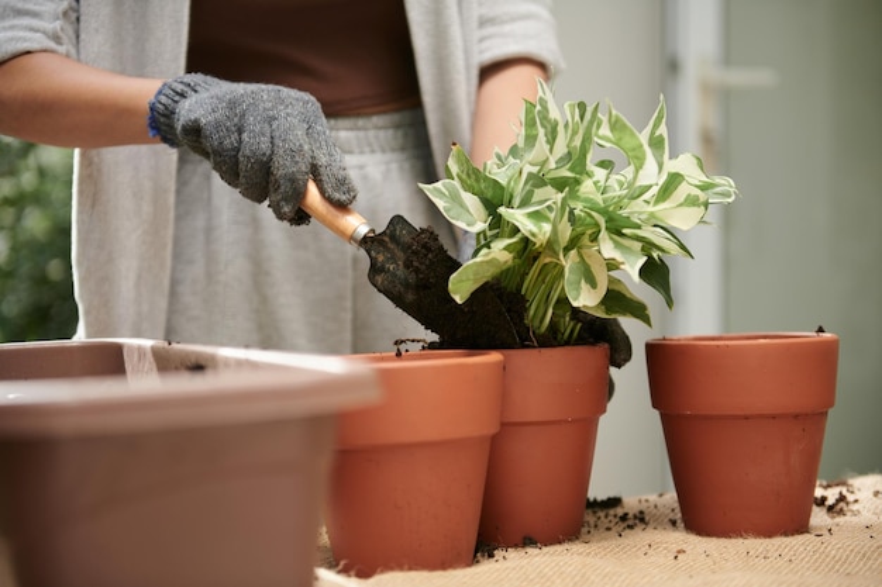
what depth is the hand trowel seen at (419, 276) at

roughly 104.8 centimeters

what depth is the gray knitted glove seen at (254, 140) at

roughly 113.2 centimeters

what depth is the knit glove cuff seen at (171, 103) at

roughly 118.6 centimeters

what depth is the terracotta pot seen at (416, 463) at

roughly 94.9 centimeters

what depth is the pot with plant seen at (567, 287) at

roughly 99.9 centimeters

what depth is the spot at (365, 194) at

roughly 145.1 centimeters

